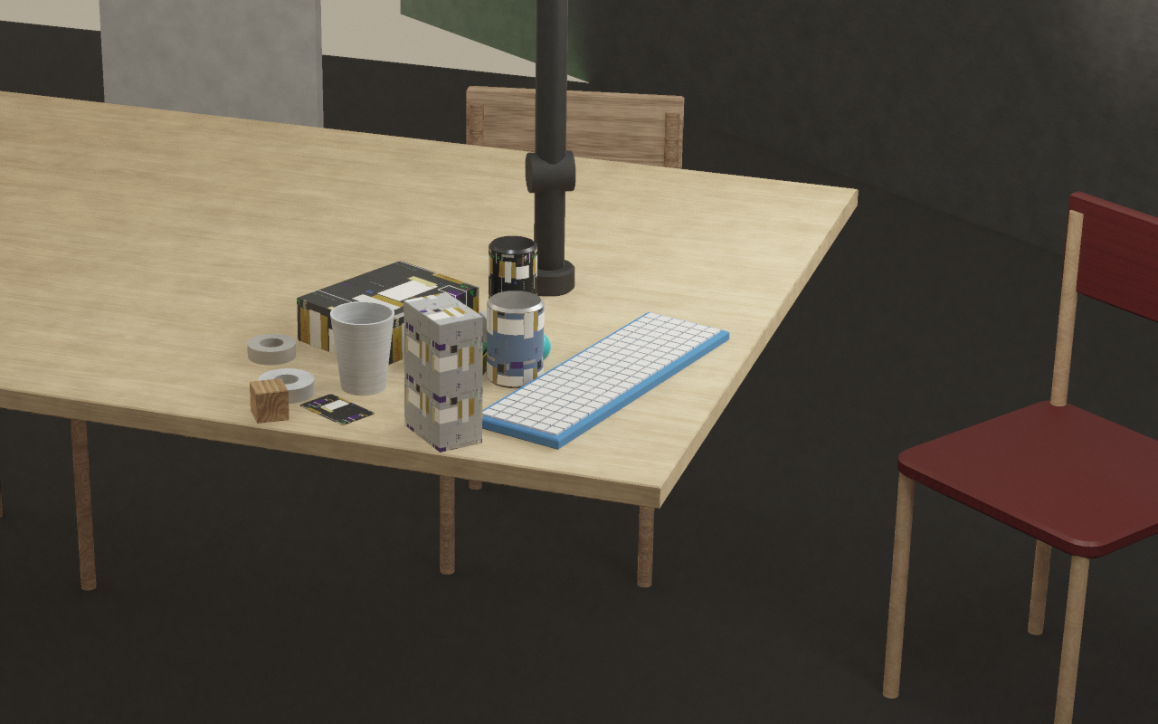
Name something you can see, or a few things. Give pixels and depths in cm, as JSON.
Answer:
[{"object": "box", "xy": [443, 371], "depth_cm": 300.1}, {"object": "keyboard", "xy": [601, 380], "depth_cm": 321.3}]

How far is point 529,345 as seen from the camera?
320.6cm

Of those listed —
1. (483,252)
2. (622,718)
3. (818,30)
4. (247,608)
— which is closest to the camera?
(483,252)

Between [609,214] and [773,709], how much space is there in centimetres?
99.7

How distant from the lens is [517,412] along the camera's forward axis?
311.8cm

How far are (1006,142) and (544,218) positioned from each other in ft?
10.809

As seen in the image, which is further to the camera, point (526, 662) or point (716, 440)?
point (716, 440)

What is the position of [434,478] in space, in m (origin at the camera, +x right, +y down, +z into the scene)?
(-0.299, 0.241, 5.170)

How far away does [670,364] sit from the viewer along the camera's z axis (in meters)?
3.276

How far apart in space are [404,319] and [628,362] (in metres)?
0.358

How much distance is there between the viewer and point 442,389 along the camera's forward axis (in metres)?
3.009

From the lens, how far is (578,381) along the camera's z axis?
3.209 metres

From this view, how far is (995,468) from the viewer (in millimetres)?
4174

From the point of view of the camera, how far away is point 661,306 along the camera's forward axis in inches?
138.08

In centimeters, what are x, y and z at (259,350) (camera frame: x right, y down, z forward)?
(-42.1, -1.5, 327.9)

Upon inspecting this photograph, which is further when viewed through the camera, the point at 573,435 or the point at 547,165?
the point at 547,165

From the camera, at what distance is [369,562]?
4.814 metres

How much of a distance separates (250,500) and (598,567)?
754 millimetres
